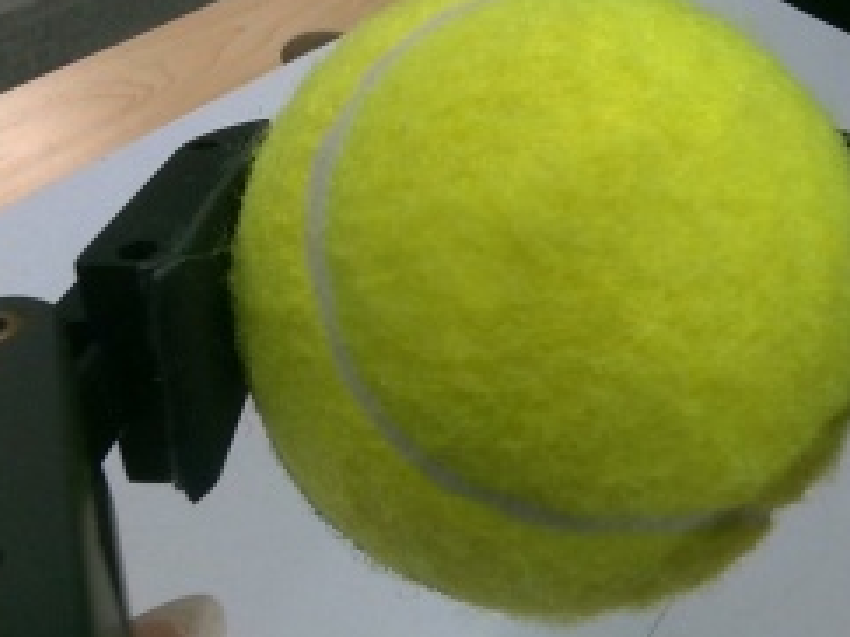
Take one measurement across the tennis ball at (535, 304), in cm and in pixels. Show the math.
Physical size: about 5.3 cm
Opposite edges: (329, 522), (769, 57)
Size in the image = sqrt((769 - 329)^2 + (522 - 57)^2) = 640 px
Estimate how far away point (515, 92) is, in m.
0.052
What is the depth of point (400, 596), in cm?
23.7
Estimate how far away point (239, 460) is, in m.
0.260
